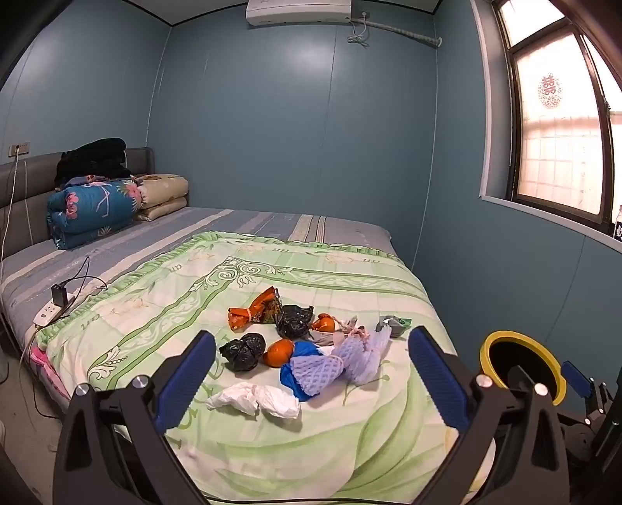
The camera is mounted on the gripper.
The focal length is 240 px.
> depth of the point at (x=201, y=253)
Maybe 85 centimetres.
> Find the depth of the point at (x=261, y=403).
About 29 centimetres.
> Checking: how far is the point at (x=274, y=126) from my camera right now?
Looks like 167 centimetres.
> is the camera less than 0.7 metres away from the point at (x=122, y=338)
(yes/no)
Yes
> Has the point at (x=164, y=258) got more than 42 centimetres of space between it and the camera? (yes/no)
Yes
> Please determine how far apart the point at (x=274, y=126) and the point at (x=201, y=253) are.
Straight line: 135 centimetres.
